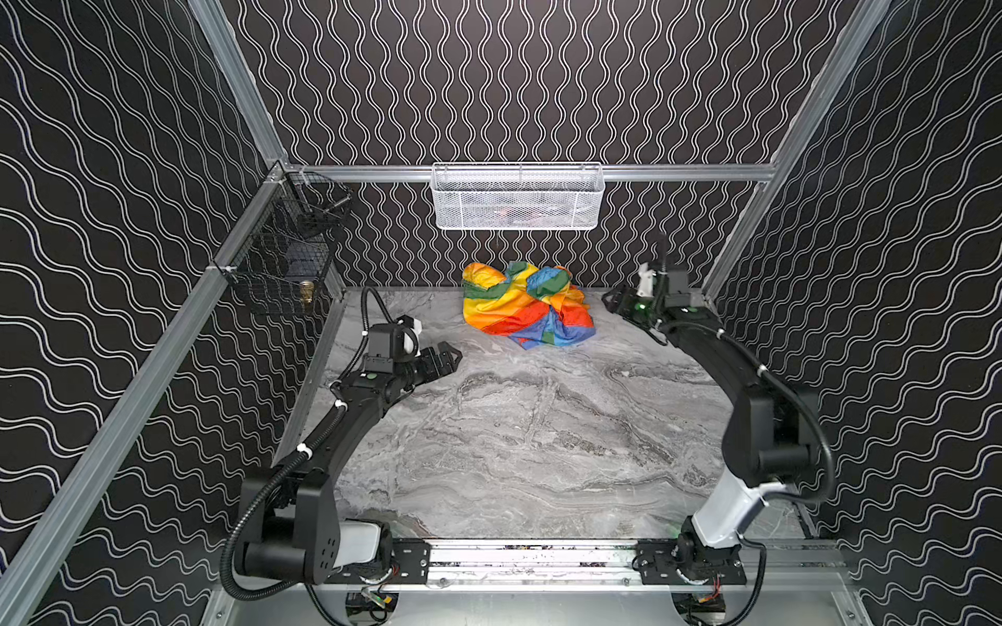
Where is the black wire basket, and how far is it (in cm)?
(277, 266), 94.5 cm
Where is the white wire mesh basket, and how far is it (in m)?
(514, 196), 0.616 m
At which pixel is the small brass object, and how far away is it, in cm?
(306, 286), 82.7 cm
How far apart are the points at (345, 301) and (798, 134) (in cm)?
124.3
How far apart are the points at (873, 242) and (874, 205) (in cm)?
6.4
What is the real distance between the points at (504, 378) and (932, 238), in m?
0.83
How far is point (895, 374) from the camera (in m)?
0.65
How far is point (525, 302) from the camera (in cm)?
111.0
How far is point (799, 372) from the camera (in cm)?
86.8
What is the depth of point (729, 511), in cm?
58.0
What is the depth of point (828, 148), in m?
0.81
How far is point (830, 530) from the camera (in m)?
0.79
